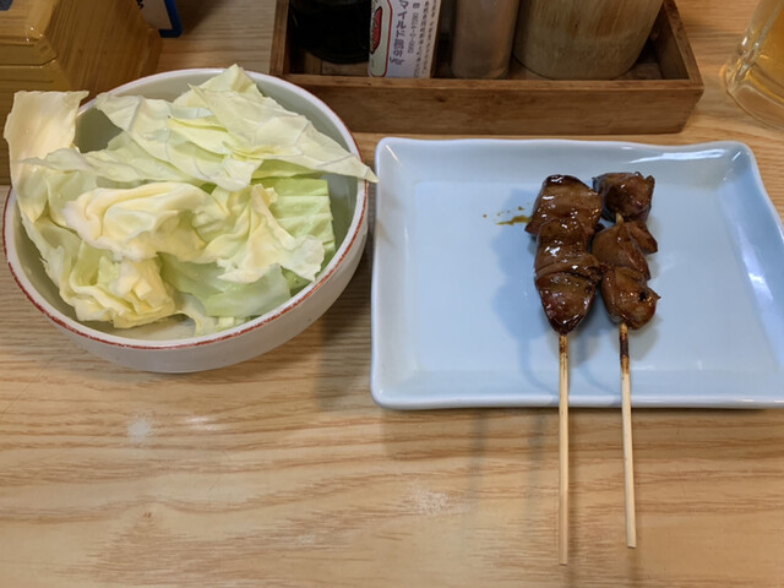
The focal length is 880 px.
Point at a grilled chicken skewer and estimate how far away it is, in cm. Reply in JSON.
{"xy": [566, 293], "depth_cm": 33.5}
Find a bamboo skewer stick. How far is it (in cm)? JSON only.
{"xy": [627, 429], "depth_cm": 31.5}
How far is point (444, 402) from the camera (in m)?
0.320
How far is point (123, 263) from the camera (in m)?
0.308
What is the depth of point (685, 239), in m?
0.374
